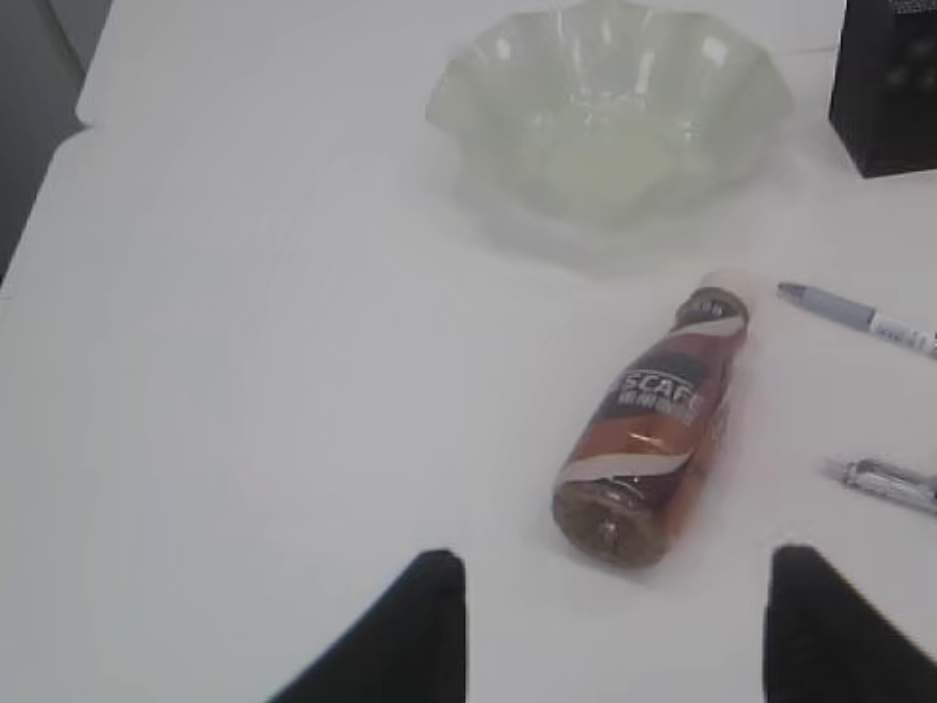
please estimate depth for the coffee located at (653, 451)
39.6 cm
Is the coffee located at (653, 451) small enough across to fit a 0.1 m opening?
Yes
